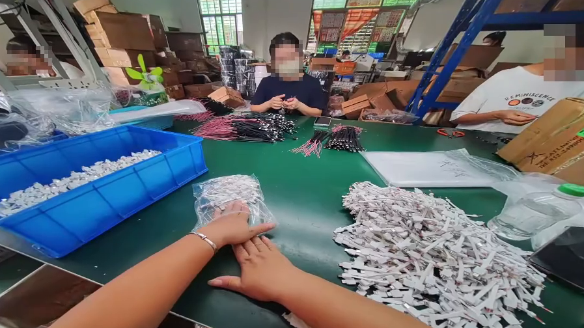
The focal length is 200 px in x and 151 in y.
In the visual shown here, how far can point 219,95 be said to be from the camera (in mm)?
2640

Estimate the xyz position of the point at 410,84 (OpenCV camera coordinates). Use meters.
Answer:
(2.161, -1.930, 4.370)

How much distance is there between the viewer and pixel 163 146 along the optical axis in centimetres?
59.1

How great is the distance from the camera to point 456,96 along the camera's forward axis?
1.996 meters

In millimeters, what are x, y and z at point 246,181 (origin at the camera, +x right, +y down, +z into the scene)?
(-120, 63, 514)

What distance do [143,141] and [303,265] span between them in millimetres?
753

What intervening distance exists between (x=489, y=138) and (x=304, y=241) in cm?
106.5

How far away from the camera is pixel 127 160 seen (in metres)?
0.518

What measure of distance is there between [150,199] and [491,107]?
1.550 meters

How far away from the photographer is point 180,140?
550mm

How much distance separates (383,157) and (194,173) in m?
0.616

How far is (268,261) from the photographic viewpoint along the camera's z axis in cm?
28.6

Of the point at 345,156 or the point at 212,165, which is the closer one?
the point at 212,165

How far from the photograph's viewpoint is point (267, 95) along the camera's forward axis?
1.268m

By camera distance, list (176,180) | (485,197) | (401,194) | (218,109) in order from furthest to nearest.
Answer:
1. (218,109)
2. (485,197)
3. (176,180)
4. (401,194)

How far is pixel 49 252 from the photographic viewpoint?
27.1 centimetres

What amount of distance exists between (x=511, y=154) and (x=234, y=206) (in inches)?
37.64

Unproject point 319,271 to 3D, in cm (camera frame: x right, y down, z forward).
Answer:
(9.2, 48.6, 65.2)

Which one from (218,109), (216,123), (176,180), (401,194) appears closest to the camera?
(401,194)

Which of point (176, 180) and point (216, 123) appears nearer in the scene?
point (176, 180)

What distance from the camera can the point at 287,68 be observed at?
1.109 meters

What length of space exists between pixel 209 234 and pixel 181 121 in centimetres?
99.4

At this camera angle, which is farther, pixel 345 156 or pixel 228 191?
pixel 345 156
